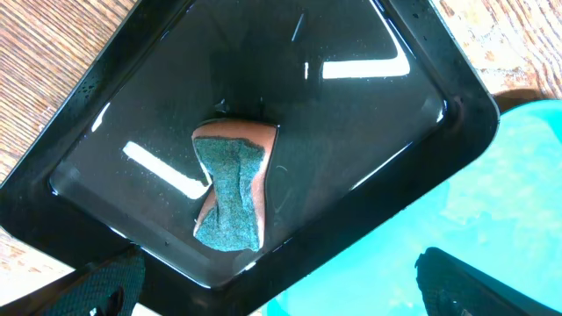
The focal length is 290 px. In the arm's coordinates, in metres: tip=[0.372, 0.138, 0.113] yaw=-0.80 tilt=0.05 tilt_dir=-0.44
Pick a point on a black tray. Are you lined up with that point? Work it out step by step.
Black tray: at (344, 70)
Spot straight below the gripper: (273, 147)
Error right in the image ≈ 0.045 m
Error up in the image ≈ 0.045 m
Image right, in the arm's axes = (cos(yaw), sin(yaw)) = (cos(-0.80), sin(-0.80)) = (0.697, -0.717)
Image up, in the arm's axes = (-sin(yaw), cos(yaw)) = (0.717, 0.697)
Move = error right × image right + error up × image up = 0.045 × (0.697, -0.717) + 0.045 × (0.717, 0.697) = (0.064, -0.001) m
New position = tip + move = (0.372, 0.138) + (0.064, -0.001) = (0.436, 0.137) m
Length of the move = √(0.064² + (-0.001)²) = 0.064 m
Lined up (within 0.02 m)? 0.064 ≥ 0.02, so no
